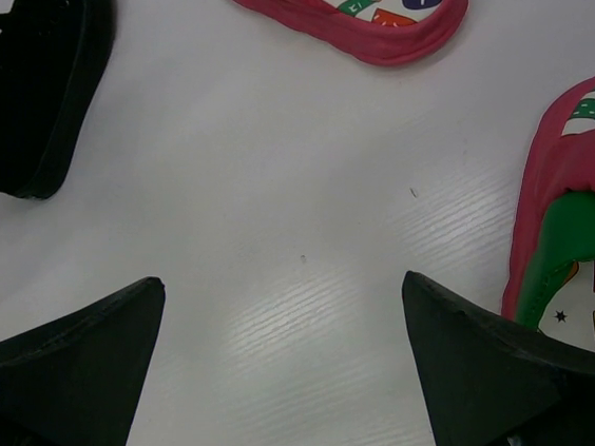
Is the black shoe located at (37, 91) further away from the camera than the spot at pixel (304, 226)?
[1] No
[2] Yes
2
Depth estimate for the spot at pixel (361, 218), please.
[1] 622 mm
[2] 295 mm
2
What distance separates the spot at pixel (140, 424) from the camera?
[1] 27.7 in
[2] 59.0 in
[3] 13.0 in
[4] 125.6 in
3
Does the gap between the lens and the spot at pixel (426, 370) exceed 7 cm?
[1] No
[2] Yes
2
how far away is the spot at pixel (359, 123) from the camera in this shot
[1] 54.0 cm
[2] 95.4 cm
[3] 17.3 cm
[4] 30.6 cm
4
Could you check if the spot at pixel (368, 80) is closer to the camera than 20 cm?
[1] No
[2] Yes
1
